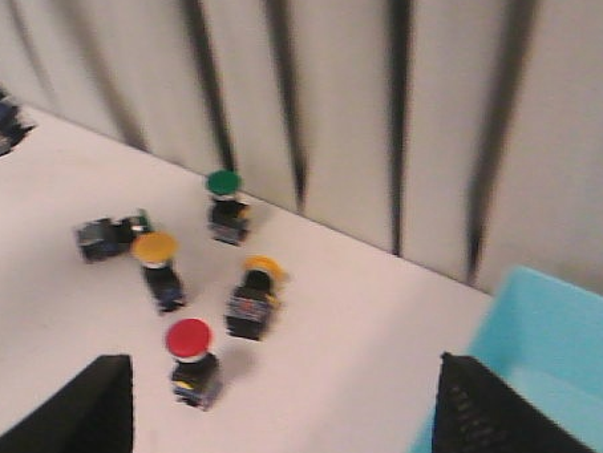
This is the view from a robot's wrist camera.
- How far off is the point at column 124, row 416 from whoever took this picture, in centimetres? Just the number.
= 11
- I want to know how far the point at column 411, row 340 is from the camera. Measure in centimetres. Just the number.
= 60
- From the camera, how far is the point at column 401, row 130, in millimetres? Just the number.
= 599
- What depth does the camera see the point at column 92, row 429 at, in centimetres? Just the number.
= 9
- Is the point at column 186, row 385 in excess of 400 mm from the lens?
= Yes
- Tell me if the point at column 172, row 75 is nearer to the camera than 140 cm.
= Yes
